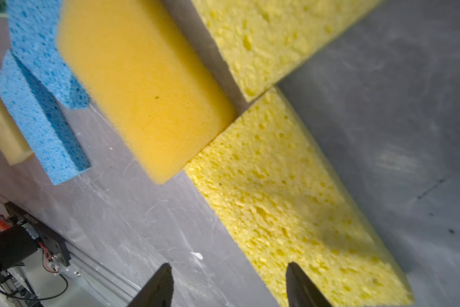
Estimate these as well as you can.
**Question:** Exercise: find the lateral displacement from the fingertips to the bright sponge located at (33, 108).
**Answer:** 19.4 cm left to line up with the bright sponge located at (33, 108).

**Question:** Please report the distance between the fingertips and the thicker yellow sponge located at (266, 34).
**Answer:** The thicker yellow sponge located at (266, 34) is 10.4 cm away.

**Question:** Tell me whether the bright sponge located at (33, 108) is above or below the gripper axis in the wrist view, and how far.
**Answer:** 4.8 cm up in the wrist view.

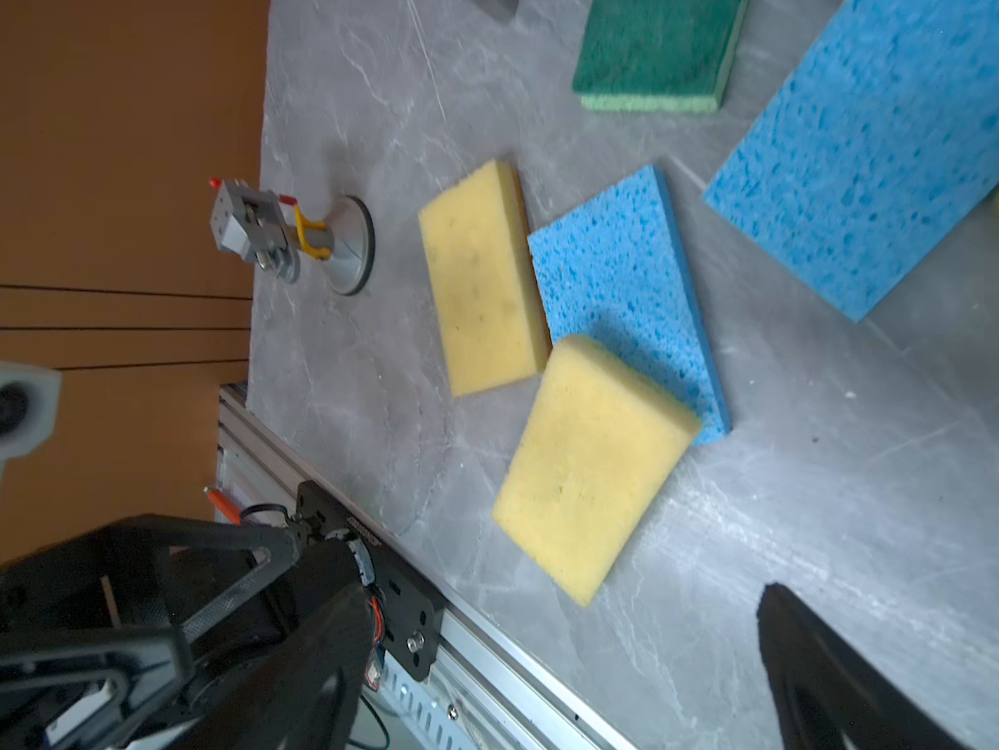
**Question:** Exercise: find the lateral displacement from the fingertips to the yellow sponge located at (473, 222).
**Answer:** 4.8 cm left to line up with the yellow sponge located at (473, 222).

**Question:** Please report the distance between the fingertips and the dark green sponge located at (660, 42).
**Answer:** The dark green sponge located at (660, 42) is 20.3 cm away.

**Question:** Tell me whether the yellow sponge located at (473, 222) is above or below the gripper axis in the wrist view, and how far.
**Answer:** 4.4 cm up in the wrist view.

